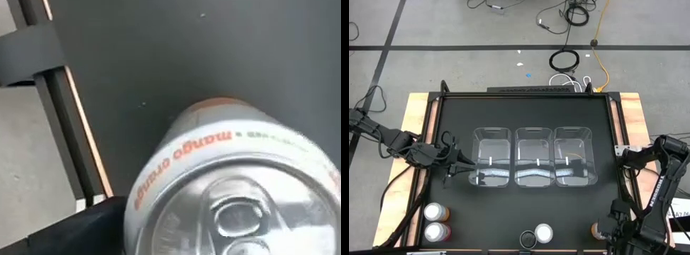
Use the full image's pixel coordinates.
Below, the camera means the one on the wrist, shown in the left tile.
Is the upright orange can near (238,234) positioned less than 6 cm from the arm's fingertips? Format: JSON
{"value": true}
